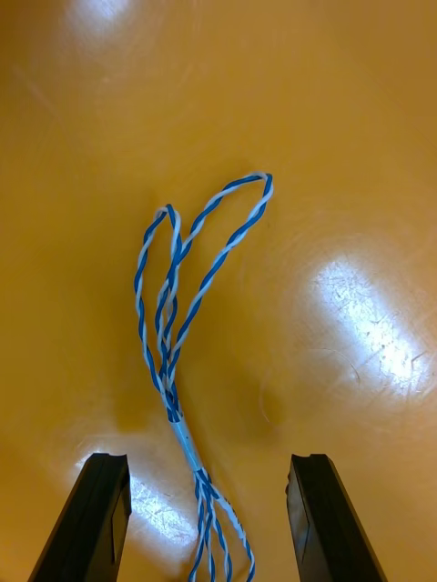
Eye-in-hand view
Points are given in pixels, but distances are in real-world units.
The distance separating the spot at x=231, y=566 and the spot at x=417, y=24 is roughly 0.181 metres.
Taking depth into account, the spot at x=62, y=57 and the spot at x=182, y=36 are 0.030 metres apart.
The distance between the camera and the spot at x=183, y=97 comes out to 0.091 metres.
